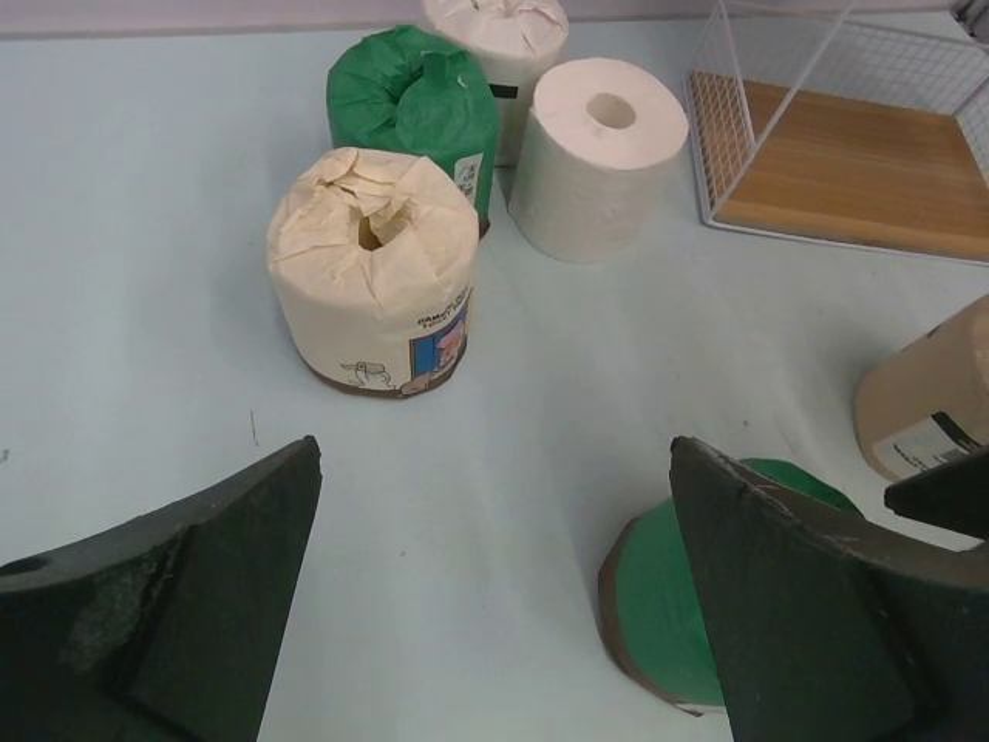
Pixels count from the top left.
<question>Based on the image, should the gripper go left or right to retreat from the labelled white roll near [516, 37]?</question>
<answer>left</answer>
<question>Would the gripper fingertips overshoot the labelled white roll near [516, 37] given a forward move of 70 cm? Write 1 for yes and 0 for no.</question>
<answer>1</answer>
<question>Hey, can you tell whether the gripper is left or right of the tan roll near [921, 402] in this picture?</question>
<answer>left</answer>
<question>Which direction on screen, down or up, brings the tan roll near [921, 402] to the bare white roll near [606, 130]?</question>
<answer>up</answer>
